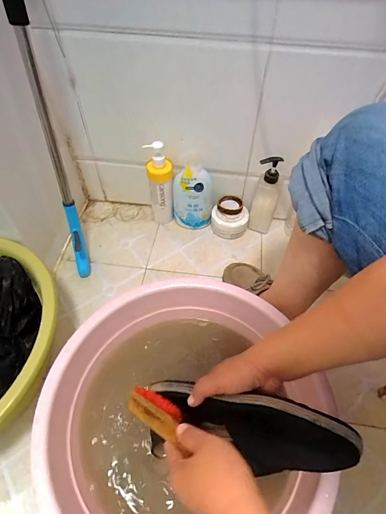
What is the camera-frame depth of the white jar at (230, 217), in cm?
85.4
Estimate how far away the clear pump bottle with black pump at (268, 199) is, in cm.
79.8
